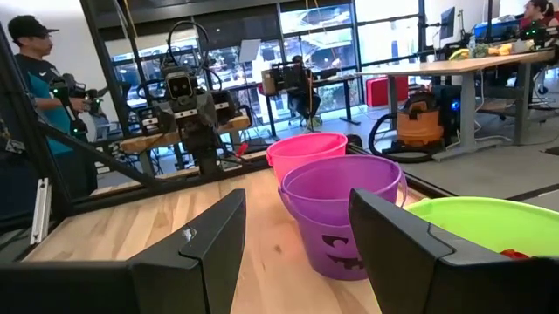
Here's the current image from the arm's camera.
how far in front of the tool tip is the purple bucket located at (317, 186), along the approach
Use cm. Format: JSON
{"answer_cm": 28.2}
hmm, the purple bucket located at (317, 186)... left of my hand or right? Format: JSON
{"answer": "right"}
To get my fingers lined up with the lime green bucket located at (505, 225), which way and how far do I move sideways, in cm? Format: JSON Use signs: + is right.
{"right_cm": 17.8}
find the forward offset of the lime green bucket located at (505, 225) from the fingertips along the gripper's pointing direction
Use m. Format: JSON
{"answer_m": 0.103}
